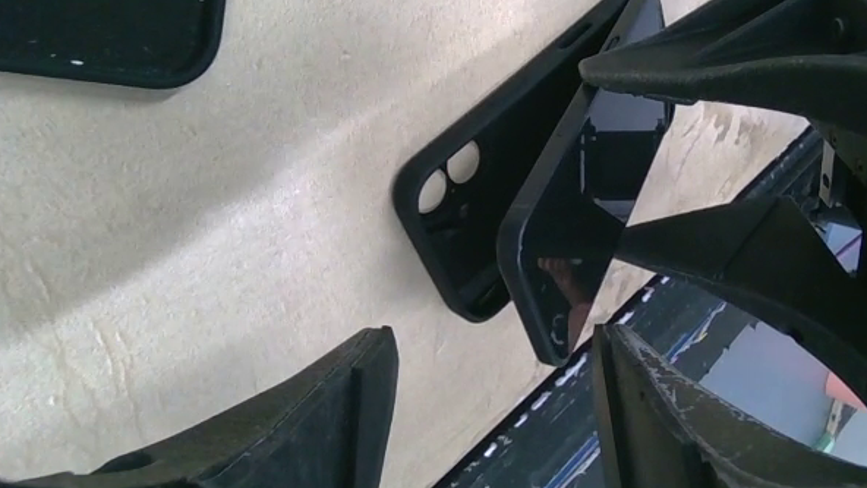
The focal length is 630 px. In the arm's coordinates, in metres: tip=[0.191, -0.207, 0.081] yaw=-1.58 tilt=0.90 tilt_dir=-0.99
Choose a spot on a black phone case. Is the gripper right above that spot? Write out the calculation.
Black phone case: at (508, 123)
Spot straight below the gripper: (326, 246)
Gap right in the picture: about 0.075 m
Gap up in the picture: about 0.028 m
Picture right, in the arm's axes = (cos(yaw), sin(yaw)) = (cos(-1.58), sin(-1.58)) = (-0.009, -1.000)
Picture up, in the arm's axes = (-sin(yaw), cos(yaw)) = (1.000, -0.009)
Move = gap right * picture right + gap up * picture up = 0.075 * (-0.009, -1.000) + 0.028 * (1.000, -0.009) = (0.027, -0.075) m
New position = tip + move = (0.191, -0.207) + (0.027, -0.075) = (0.218, -0.282) m
Distance to move = sqrt(0.027^2 + (-0.075)^2) = 0.080 m
Lined up (within 0.02 m)? 0.080 >= 0.02, so no
